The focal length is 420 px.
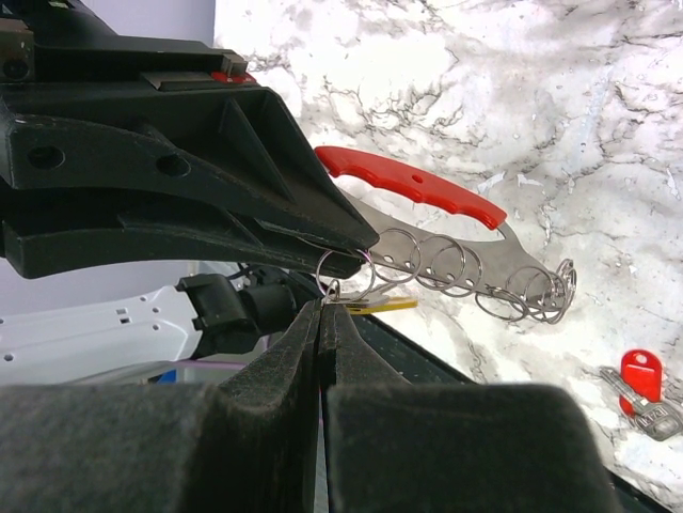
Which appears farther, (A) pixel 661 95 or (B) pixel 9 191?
(A) pixel 661 95

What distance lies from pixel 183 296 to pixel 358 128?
0.24m

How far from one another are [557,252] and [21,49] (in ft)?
1.01

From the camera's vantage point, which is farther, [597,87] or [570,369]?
[570,369]

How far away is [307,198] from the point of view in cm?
16.4

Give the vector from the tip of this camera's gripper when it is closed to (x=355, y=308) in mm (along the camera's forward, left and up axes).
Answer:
(20, -12, -2)

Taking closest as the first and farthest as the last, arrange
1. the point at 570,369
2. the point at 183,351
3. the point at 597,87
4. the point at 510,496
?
the point at 510,496 < the point at 597,87 < the point at 570,369 < the point at 183,351

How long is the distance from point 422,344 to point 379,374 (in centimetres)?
33.0

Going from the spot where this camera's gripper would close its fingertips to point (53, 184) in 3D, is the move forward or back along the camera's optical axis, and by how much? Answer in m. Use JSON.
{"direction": "back", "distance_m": 0.033}

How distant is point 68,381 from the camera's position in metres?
0.34

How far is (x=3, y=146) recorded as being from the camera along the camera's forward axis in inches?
4.12

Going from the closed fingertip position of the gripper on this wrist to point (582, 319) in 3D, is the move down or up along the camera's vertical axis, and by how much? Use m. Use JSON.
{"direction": "down", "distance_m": 0.024}

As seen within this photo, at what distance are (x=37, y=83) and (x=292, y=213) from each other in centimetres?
8.2

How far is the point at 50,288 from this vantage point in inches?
24.19

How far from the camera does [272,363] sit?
0.09m

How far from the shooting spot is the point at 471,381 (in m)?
0.37

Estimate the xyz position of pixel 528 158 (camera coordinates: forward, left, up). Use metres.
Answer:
(0.303, -0.134, 0.072)

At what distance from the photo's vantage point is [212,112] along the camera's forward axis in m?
0.16

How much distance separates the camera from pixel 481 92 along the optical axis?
320mm

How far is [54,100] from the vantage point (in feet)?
0.37

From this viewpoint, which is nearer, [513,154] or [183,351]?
[513,154]

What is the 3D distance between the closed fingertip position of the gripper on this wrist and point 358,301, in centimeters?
2.0

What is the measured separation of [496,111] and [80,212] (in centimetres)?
28.4

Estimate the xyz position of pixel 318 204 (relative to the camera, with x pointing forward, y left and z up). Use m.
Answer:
(0.164, 0.010, 0.021)

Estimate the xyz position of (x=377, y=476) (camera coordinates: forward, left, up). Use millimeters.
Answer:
(30, -2, -16)

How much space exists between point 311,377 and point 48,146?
0.10m

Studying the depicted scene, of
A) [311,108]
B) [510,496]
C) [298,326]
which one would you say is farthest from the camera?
[311,108]
